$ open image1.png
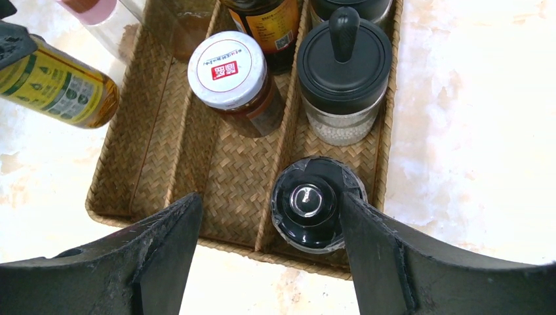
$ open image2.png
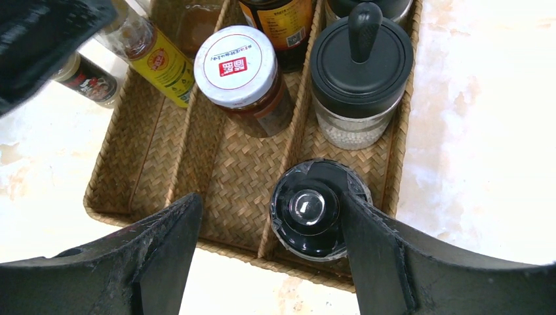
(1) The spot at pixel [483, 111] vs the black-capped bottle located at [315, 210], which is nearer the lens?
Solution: The black-capped bottle located at [315, 210].
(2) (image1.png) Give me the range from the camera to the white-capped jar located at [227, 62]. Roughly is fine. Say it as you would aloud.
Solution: Twenty-one centimetres.
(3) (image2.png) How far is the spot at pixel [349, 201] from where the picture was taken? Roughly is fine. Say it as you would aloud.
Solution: Thirteen centimetres.
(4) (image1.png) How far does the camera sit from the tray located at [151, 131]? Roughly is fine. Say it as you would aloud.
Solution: Thirty-two centimetres.
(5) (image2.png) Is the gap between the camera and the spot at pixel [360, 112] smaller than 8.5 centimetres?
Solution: No.
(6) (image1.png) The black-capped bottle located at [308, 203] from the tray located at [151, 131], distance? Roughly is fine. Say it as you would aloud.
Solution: Twenty-four centimetres.
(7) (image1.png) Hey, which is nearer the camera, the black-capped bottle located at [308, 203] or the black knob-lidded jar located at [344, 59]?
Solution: The black-capped bottle.
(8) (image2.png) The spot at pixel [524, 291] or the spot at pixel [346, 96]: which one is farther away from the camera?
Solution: The spot at pixel [346, 96].
